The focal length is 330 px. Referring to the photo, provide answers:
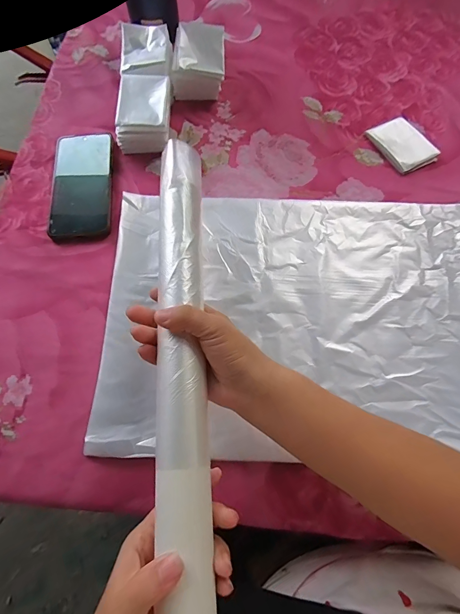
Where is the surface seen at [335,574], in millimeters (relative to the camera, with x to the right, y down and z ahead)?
(100, 252, 308)

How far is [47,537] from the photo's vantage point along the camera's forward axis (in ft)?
2.618

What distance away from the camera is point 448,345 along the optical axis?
357 millimetres

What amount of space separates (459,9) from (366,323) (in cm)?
60.5

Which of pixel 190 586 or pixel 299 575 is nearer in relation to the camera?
pixel 190 586

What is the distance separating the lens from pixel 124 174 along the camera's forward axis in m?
0.436

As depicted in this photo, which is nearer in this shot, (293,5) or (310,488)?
(310,488)

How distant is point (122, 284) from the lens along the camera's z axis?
1.221ft

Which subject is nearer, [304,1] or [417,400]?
[417,400]

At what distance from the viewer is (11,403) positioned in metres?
0.339

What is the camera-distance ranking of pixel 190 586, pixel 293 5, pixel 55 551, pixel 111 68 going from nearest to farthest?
pixel 190 586
pixel 111 68
pixel 293 5
pixel 55 551

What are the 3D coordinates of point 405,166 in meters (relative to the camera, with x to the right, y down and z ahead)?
(0.235, -0.188, 0.438)

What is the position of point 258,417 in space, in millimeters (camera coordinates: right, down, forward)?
(23, 88, 261)

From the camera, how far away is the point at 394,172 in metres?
0.440

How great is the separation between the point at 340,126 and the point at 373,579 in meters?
0.536

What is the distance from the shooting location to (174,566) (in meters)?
0.199

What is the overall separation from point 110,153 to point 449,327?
471mm

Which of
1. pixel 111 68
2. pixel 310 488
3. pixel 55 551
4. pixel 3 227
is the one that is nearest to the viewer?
pixel 310 488

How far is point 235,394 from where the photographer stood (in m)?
0.259

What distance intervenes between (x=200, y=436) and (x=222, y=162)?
0.353 metres

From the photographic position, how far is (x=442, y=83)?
1.641ft

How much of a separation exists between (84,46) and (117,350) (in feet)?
1.675

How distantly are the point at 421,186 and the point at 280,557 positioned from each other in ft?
1.599
